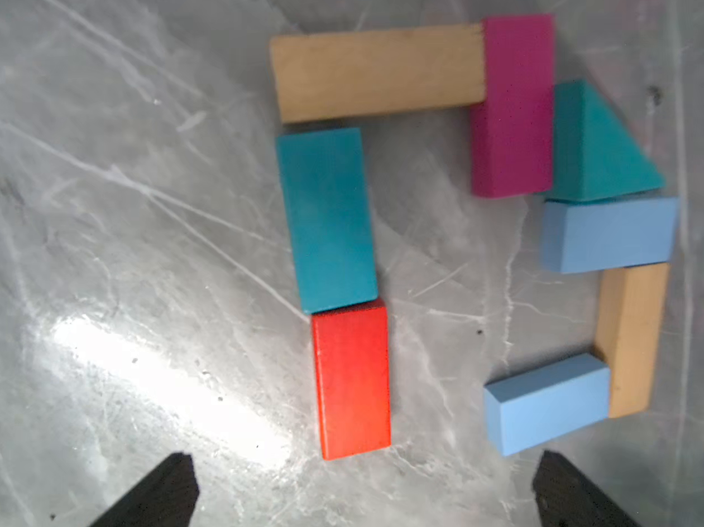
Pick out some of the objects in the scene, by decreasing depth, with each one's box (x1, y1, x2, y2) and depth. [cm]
wooden block: [595, 263, 670, 418], 17.7 cm
light blue block: [484, 354, 611, 456], 17.6 cm
light blue block: [540, 197, 678, 273], 16.0 cm
red block: [312, 300, 391, 460], 14.6 cm
magenta block: [471, 14, 555, 198], 14.4 cm
teal triangular block: [546, 80, 664, 202], 13.9 cm
light blue block: [277, 128, 378, 314], 13.1 cm
wooden block: [270, 24, 486, 123], 12.5 cm

